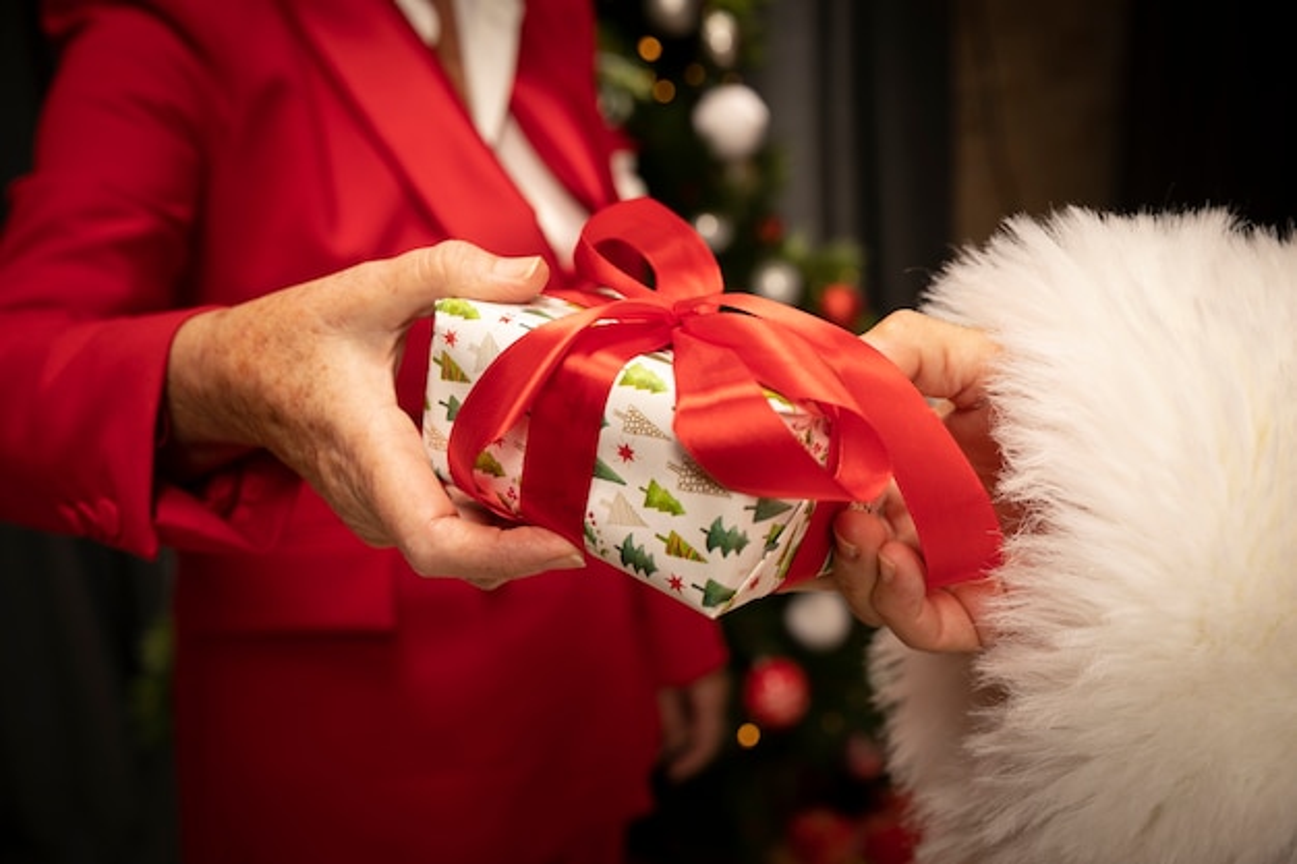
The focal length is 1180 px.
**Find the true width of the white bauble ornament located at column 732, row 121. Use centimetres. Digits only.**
7

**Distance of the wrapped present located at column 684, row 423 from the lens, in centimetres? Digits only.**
40

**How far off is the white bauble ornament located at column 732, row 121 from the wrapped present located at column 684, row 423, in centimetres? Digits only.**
72

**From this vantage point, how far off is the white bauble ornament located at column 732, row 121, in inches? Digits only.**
42

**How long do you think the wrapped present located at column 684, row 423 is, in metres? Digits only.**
0.21

